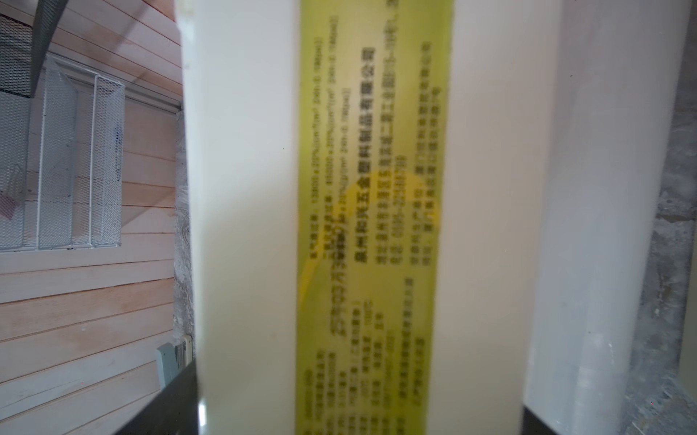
Query: Does the camera see the spot at (97,332) from a shorter distance than the spot at (232,37)? Yes or no?
Result: No
Query: whats closer to the camera the spot at (303,15) or the spot at (70,230)
Result: spot at (303,15)
Query: What depth does the camera see the spot at (362,51) at, in centimeters? Digits only.
Result: 5.0
Query: At what distance from the camera does the spot at (83,318) appear, in centimeters? Digits only.
Result: 53.4
